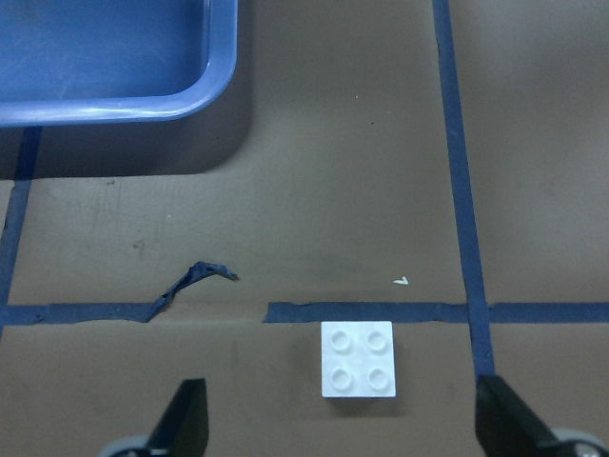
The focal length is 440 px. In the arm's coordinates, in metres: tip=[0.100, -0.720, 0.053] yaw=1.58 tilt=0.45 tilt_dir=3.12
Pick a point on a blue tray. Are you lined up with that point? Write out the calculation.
Blue tray: at (83, 61)
Going straight down, the gripper lands at: (334, 390)
Gap right in the picture ≈ -0.143 m
Gap up in the picture ≈ 0.185 m
Picture right, in the arm's axes = (cos(yaw), sin(yaw)) = (cos(1.58), sin(1.58)) = (-0.009, 1.000)
Picture up, in the arm's axes = (-sin(yaw), cos(yaw)) = (-1.000, -0.009)
Move = gap right · picture right + gap up · picture up = -0.143 · (-0.009, 1.000) + 0.185 · (-1.000, -0.009) = (-0.184, -0.145) m
Goal = tip + move = (0.100, -0.720) + (-0.184, -0.145) = (-0.084, -0.865) m
Length of the move = √((-0.184)² + (-0.145)²) = 0.234 m
Lined up (within 0.02 m)? 0.234 ≥ 0.02, so no
